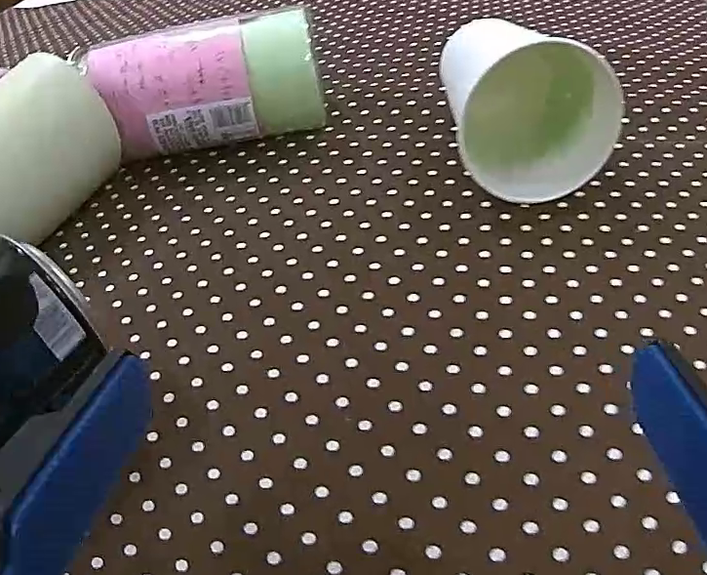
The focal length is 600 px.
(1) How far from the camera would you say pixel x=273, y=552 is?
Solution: Approximately 157 millimeters.
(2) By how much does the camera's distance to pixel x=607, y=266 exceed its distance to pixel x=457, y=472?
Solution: Around 52 millimeters deeper.
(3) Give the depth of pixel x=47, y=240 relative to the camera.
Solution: It's about 273 millimeters away.
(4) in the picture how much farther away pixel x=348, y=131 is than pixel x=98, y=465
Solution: by 221 millimeters
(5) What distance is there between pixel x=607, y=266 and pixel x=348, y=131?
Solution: Best guess: 159 millimeters.
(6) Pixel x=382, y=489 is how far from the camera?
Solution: The depth is 169 millimeters.
